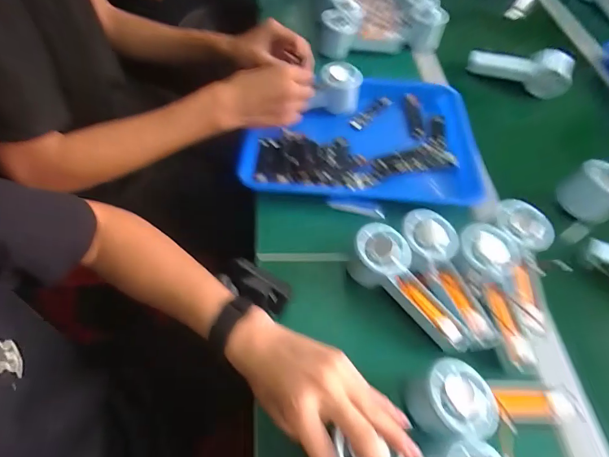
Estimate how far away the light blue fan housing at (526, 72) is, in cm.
61.4
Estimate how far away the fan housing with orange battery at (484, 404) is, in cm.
33.6
